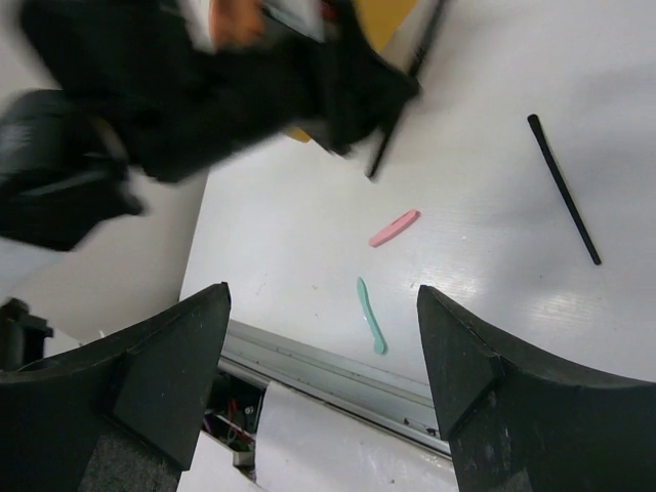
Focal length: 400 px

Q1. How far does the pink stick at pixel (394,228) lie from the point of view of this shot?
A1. 0.522 m

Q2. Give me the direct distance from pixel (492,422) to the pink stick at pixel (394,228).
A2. 0.449 m

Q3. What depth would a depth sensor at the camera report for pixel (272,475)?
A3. 0.566 m

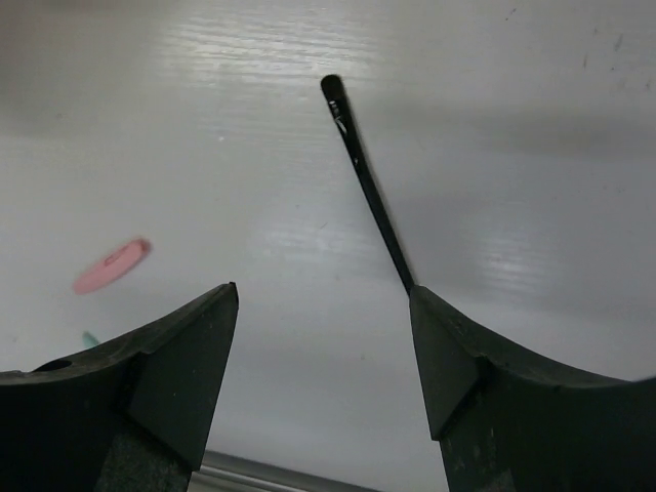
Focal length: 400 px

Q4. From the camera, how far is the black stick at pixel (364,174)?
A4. 0.214 m

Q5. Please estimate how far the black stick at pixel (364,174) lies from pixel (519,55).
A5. 0.090 m

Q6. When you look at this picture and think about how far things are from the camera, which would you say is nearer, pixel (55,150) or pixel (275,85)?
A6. pixel (275,85)

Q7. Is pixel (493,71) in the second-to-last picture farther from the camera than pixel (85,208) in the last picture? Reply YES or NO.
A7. YES

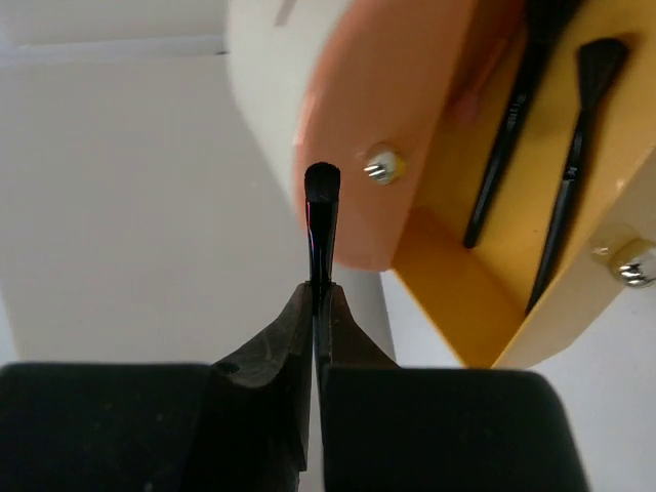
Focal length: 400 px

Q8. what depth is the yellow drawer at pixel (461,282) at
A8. 0.304 m

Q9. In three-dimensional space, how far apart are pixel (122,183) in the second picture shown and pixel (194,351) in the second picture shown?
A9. 0.187 m

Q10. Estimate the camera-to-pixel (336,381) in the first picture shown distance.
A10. 0.539 m

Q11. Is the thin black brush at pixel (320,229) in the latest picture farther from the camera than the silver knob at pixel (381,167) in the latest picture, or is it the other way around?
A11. the silver knob

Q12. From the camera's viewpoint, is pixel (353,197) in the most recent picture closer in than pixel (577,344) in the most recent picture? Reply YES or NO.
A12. YES

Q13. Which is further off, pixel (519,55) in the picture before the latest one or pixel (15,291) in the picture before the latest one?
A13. pixel (15,291) in the picture before the latest one

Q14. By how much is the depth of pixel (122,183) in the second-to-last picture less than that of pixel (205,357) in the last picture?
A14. 0.399 m

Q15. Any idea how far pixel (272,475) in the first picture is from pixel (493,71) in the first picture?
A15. 0.610 m

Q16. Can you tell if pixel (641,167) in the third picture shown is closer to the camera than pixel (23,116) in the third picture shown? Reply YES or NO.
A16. YES

